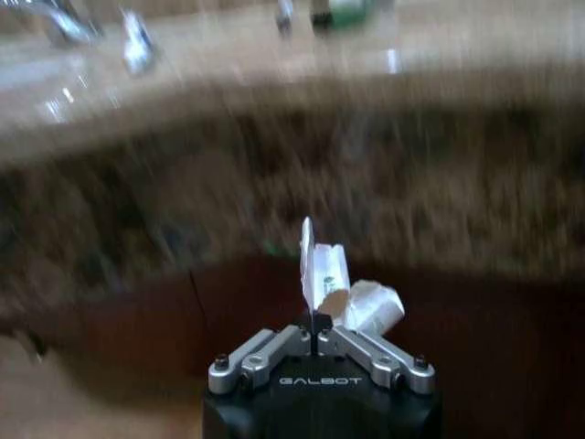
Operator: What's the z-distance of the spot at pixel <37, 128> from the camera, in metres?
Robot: 0.274 m.
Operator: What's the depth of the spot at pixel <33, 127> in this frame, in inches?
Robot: 10.8 in.
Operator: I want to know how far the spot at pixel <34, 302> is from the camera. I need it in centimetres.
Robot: 43.8 cm.
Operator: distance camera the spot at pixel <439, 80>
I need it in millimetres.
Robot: 223 mm.
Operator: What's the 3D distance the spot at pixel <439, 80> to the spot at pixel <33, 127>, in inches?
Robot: 14.0 in.
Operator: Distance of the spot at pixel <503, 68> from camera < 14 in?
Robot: Yes.
